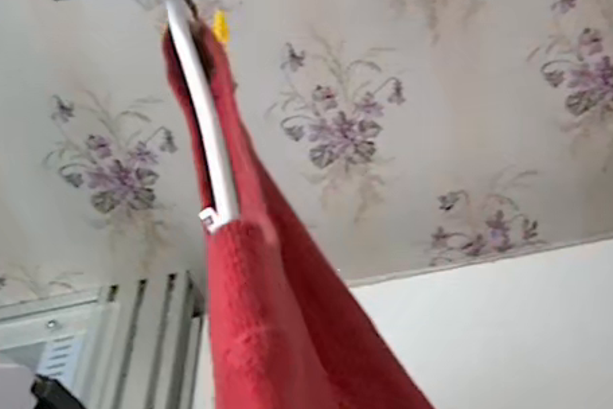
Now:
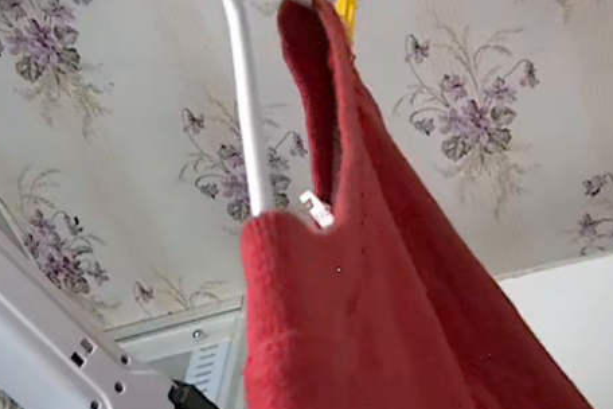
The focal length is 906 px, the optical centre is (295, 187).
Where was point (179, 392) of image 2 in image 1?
[42, 385]
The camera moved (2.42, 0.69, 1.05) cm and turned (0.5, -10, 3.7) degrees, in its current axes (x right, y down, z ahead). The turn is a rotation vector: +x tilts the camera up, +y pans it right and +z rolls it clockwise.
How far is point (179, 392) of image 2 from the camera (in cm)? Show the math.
In image 1: (42, 385)
Lens distortion: small, but non-square pixels can throw off triangulation
Depth ~ 57.0 cm
